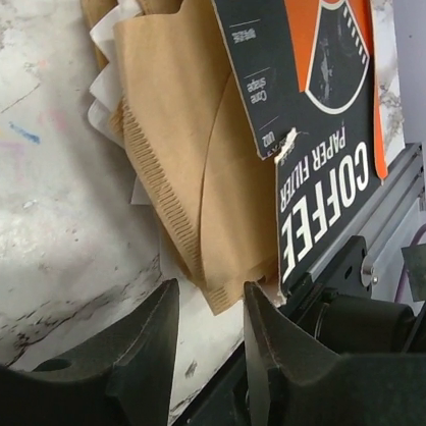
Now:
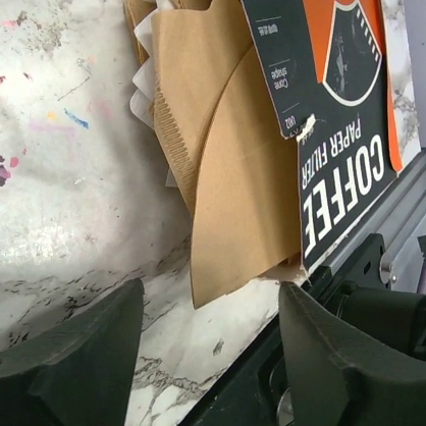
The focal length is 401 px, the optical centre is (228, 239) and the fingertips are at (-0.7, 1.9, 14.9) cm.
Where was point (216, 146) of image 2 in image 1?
[192, 165]
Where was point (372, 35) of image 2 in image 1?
[360, 35]
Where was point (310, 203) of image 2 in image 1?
[289, 224]
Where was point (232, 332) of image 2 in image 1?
[206, 352]
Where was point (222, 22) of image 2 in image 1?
[195, 26]
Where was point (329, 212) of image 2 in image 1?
[310, 230]
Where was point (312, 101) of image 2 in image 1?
[293, 113]
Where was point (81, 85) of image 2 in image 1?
[29, 93]
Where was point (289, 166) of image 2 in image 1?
[266, 186]
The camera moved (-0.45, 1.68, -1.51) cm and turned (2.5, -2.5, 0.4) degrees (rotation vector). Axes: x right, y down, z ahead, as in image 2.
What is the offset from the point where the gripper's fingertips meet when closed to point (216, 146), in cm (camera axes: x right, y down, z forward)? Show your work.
In image 1: (192, 165)
Lens distortion: small
With the camera's turn undone = (192, 165) rotated by (-2.5, 2.5, -0.4) degrees = (209, 183)
Disparity in y = 183 - 146 = 37 px
Pixels from centre = 183 - 239 = -56 px
Depth = (focal length · move down - pixels from centre · move ahead) / disparity = (401 · 1.68 - (-56) · (-1.51)) / 37 = (673.68 - 84.56) / 37 = 589.12 / 37 = 15.9 cm
Right of the camera = (x - centre x) · depth / focal length = (216 - 228) · 15.9 / 401 = -0.5 cm
Down from the camera = (y - centre y) · depth / focal length = (146 - 239) · 15.9 / 401 = -3.7 cm
From the fingertips = (right, down, depth) - fingertips = (-0.5, -3.7, 15.9) - (-0.7, 1.9, 14.9) = (0.2, -5.6, 1.0) cm
Between the fingers? no
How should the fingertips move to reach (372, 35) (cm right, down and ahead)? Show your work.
In image 1: (360, 35)
Lens distortion: small
With the camera's turn undone = (360, 35) rotated by (-2.5, 2.5, -0.4) degrees = (375, 53)
Disparity in y = 53 - 35 = 18 px
Pixels from centre = 53 - 239 = -186 px
Depth = (focal length · move down - pixels from centre · move ahead) / disparity = (401 · 1.68 - (-186) · (-1.51)) / 18 = (673.68 - 280.86) / 18 = 392.82 / 18 = 21.8 cm
Right of the camera = (x - centre x) · depth / focal length = (372 - 228) · 21.8 / 401 = 7.8 cm
Down from the camera = (y - centre y) · depth / focal length = (35 - 239) · 21.8 / 401 = -11.1 cm
From the fingertips = (right, down, depth) - fingertips = (7.8, -11.1, 21.8) - (-0.7, 1.9, 14.9) = (8.5, -13.0, 6.9) cm
Between the fingers? no
